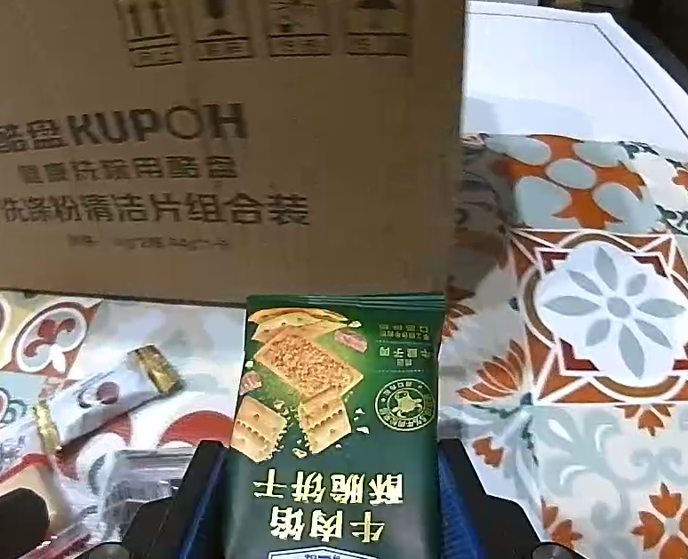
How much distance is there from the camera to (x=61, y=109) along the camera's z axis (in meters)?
0.159

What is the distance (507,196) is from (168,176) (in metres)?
0.171

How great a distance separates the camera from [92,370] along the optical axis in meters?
0.207

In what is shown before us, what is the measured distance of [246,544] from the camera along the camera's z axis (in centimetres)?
9.4

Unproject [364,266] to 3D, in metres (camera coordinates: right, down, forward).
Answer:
(0.007, -0.005, 0.196)

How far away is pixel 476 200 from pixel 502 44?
0.240 m

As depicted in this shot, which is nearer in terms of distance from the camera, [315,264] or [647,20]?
[315,264]

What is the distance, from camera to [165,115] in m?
0.158

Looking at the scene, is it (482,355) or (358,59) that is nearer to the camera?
(358,59)

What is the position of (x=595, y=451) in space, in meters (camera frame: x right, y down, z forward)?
(0.087, 0.058, 0.168)

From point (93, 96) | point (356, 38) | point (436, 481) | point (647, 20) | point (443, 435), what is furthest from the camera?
point (647, 20)

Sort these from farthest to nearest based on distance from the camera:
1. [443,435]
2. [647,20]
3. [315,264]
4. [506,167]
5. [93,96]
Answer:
[647,20] → [506,167] → [315,264] → [443,435] → [93,96]

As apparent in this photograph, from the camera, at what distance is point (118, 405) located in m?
0.185

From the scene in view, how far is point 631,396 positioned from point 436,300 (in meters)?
0.103

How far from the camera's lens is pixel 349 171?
16.6 cm

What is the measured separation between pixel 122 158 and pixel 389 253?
0.098 metres

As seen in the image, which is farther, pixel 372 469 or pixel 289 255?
pixel 289 255

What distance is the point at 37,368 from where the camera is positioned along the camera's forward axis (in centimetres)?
20.9

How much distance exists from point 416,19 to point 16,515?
173 millimetres

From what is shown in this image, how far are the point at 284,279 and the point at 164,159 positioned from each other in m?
0.065

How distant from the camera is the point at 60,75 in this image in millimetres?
150

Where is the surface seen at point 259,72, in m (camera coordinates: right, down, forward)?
(-0.023, -0.058, 0.144)

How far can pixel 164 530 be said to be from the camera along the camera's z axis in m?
0.080
